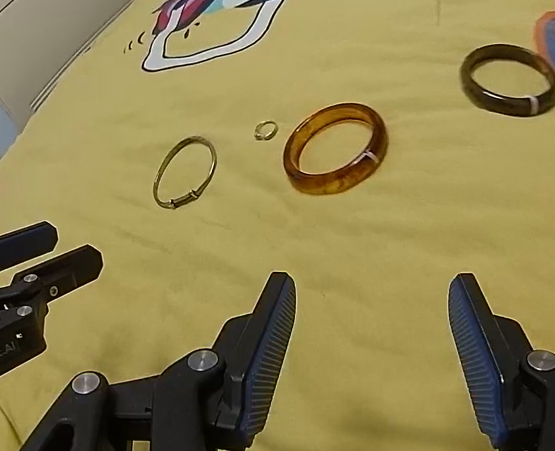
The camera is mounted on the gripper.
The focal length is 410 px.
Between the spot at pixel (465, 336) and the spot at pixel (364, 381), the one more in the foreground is the spot at pixel (465, 336).
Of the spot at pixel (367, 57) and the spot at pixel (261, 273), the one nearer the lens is the spot at pixel (261, 273).
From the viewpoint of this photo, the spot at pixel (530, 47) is 10 in away.
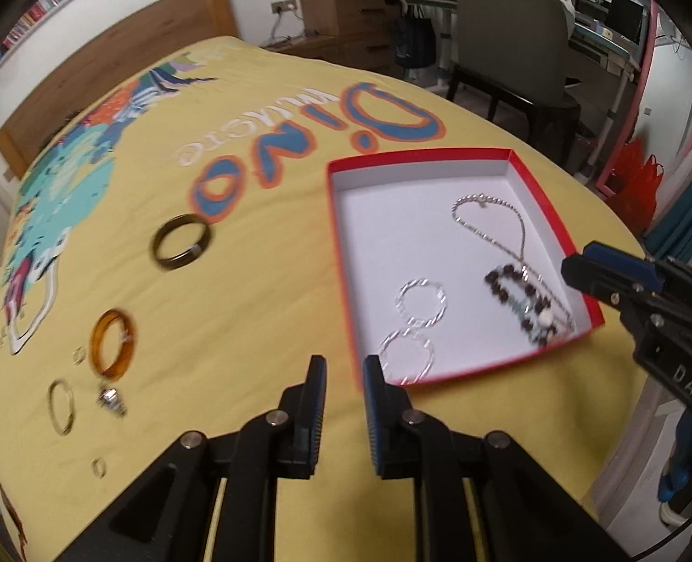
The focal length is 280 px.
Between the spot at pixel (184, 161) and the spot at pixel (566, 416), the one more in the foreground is the spot at pixel (566, 416).
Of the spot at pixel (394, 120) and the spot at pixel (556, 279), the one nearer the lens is the spot at pixel (556, 279).
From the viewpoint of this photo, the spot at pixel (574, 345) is 7 in away.
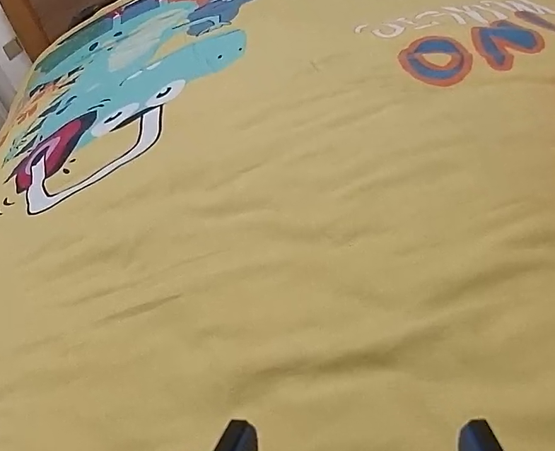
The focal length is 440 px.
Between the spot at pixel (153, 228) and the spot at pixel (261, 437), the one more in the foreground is the spot at pixel (261, 437).
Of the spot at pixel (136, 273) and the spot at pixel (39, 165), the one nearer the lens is the spot at pixel (136, 273).
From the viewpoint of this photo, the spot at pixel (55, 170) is 24 in away.
